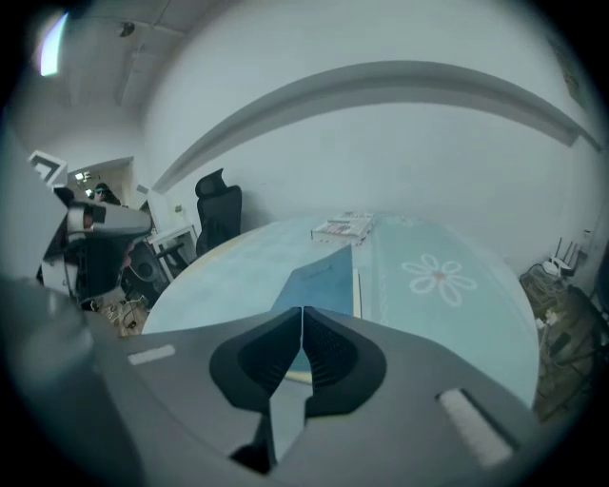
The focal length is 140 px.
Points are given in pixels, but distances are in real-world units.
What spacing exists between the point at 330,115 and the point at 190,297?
0.99m

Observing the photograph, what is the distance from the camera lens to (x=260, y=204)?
3.459 feet

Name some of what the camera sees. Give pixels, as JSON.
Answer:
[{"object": "notebook", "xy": [324, 281]}]

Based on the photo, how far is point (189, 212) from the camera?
154.9 cm

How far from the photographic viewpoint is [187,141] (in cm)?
91.0

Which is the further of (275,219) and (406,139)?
(275,219)

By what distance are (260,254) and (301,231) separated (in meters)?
0.20

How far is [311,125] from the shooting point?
69.6 cm

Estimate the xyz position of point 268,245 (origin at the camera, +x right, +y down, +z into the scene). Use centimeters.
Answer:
(-13.0, 2.6, 51.5)

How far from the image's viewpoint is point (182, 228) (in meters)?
1.48

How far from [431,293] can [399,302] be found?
0.228 feet

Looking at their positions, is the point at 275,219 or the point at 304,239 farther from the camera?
the point at 275,219

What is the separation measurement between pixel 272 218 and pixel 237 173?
47.0 cm

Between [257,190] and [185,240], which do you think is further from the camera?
[185,240]

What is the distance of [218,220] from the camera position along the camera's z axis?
921mm

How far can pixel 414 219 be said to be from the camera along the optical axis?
1.682 feet

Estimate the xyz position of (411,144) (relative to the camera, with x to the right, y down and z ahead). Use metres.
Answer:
(0.535, -0.474, 0.541)

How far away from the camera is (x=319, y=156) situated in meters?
0.76
